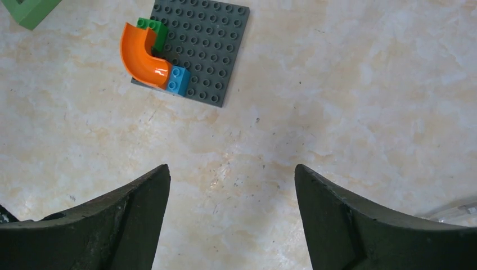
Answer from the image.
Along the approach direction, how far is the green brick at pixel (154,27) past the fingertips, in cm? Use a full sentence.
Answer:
Looking down the gripper's axis, the fingertips are behind the green brick at pixel (154,27) by 20.9 cm.
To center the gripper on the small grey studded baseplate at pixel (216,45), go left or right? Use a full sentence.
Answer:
To bring the tool in line with the small grey studded baseplate at pixel (216,45), nudge it left.
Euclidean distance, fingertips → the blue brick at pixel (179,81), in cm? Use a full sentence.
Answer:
The distance from the fingertips to the blue brick at pixel (179,81) is 17.5 cm.
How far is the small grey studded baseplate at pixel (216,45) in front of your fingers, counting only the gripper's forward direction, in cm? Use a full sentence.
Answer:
The fingertips would come level with the small grey studded baseplate at pixel (216,45) after a forward move of 20.2 cm.
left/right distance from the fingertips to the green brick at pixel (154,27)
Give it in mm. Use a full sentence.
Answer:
Centering the tool tip on the green brick at pixel (154,27) calls for a sideways translation of 97 mm to the left.
